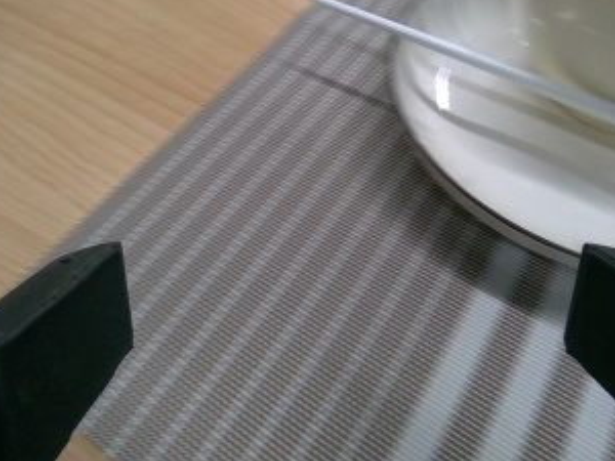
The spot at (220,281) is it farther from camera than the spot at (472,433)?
yes
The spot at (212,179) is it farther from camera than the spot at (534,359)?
yes
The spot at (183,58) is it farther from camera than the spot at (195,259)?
yes
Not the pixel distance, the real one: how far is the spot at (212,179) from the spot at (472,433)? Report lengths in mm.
Between the spot at (212,179) and the spot at (472,433), the distance is 140mm.
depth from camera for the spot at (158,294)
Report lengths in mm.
The estimated depth of the spot at (158,294) from the camera is 169mm.
